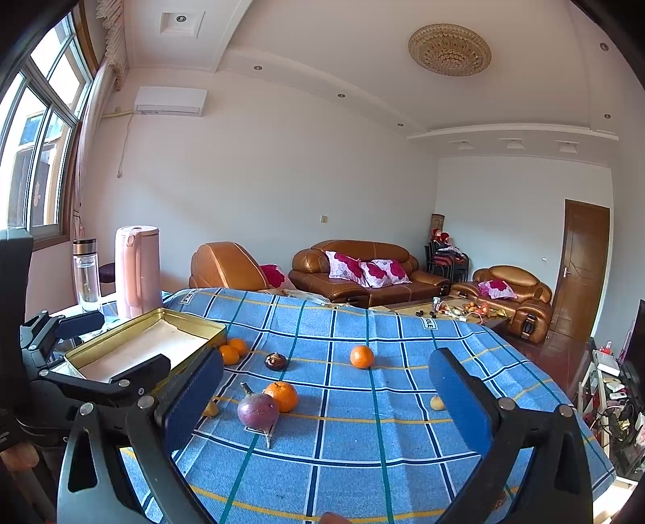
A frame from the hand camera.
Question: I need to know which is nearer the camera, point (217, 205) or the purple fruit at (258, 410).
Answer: The purple fruit at (258, 410).

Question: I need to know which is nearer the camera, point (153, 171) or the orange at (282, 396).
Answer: The orange at (282, 396).

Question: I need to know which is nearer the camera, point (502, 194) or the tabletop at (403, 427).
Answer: The tabletop at (403, 427).

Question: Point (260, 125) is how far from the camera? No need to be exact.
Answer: 240cm.

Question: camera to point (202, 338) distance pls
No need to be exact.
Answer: 47cm.

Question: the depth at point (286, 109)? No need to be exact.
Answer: 250cm.

